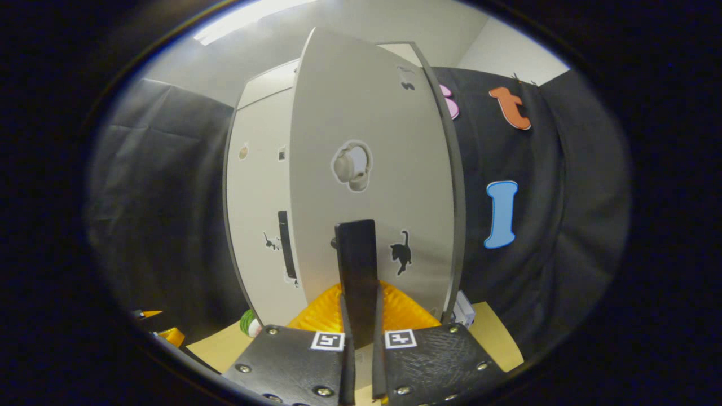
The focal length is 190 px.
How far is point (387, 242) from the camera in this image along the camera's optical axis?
6.56 inches

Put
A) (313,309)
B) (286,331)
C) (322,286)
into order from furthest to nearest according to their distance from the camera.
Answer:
1. (322,286)
2. (313,309)
3. (286,331)

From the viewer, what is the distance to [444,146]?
0.570ft

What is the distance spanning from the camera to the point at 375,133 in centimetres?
16.0

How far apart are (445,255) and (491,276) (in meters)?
0.657

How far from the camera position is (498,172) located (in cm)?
50.9

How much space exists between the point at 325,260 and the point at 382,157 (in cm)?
11.8

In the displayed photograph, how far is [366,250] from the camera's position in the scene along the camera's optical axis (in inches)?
5.24

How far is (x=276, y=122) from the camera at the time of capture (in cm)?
15.7

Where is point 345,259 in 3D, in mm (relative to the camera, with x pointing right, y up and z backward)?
(-12, -43, -125)

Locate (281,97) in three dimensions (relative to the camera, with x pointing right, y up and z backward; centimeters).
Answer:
(-9.3, 14.3, -15.7)

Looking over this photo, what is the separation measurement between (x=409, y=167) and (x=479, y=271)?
0.664 meters

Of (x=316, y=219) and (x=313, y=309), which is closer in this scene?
(x=313, y=309)

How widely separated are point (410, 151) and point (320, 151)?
0.087 m

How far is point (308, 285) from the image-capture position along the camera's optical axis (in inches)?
5.67

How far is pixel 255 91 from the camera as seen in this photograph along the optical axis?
6.75 inches

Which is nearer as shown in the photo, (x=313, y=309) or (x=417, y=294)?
(x=313, y=309)

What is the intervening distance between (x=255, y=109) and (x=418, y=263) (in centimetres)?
28.9

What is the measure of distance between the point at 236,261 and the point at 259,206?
11.6cm

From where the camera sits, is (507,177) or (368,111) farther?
(507,177)

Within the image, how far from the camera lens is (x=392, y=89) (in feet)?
0.532

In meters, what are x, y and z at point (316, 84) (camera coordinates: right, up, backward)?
(-0.047, 0.143, -0.141)

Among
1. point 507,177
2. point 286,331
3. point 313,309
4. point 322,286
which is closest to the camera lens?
point 286,331
